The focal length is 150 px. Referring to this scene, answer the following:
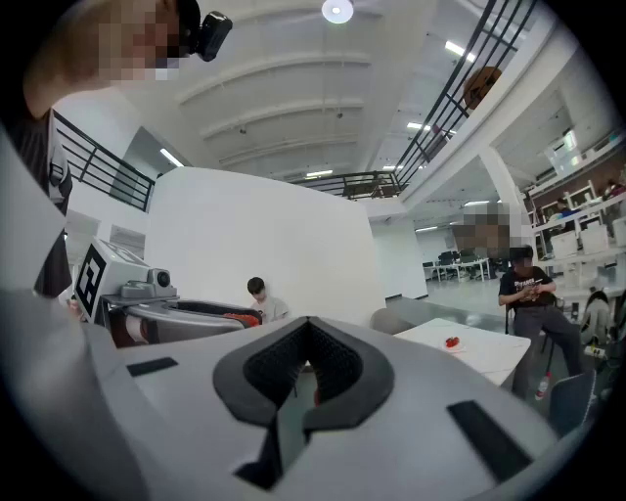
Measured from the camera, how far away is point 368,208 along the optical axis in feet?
11.377

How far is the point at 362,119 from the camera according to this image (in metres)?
4.100

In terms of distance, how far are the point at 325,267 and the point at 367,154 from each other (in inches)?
202.30

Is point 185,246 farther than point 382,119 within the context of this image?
No

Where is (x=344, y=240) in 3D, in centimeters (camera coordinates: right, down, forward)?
(40.4, -9.9, 181.7)

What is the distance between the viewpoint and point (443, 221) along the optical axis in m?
5.185

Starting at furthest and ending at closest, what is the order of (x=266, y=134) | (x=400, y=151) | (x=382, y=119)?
(x=400, y=151) > (x=266, y=134) > (x=382, y=119)

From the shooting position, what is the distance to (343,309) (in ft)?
5.481

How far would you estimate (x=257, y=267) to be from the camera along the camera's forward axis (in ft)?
5.670

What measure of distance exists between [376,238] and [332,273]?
3415 millimetres

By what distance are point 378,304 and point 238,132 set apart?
623.5cm

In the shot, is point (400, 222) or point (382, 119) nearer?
point (382, 119)

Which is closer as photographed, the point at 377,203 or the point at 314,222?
the point at 314,222

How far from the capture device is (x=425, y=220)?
5.256 m

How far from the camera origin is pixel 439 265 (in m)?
5.310

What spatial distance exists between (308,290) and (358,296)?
0.609m

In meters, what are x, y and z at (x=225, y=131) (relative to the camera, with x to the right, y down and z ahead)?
(-2.953, -3.962, 3.814)

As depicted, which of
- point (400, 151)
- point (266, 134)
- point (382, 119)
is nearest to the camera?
point (382, 119)

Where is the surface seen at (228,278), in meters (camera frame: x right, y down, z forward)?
(-1.042, 0.375, 1.672)

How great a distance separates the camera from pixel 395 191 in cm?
368.7

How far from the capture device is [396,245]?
4476mm

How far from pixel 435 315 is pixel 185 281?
14.099ft

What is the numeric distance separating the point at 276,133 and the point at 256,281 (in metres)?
5.366
